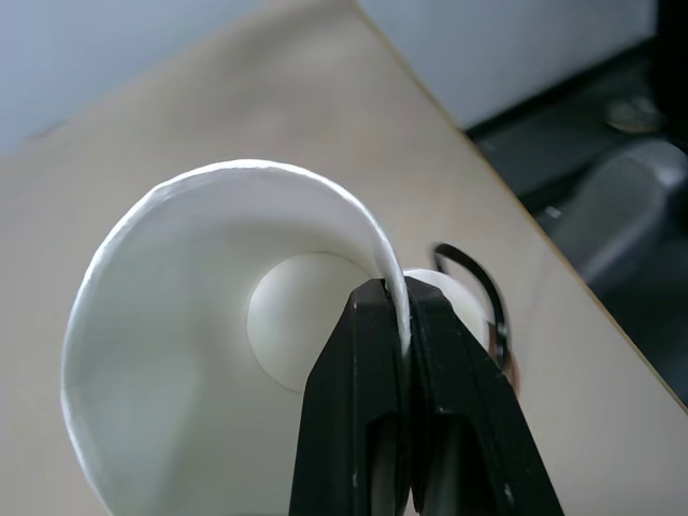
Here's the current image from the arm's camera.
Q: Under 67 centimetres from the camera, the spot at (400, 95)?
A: yes
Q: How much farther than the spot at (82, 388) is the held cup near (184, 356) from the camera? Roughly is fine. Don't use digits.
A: three centimetres
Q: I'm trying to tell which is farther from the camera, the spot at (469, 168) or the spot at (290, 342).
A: the spot at (469, 168)
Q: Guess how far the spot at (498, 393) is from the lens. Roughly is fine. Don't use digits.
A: six centimetres
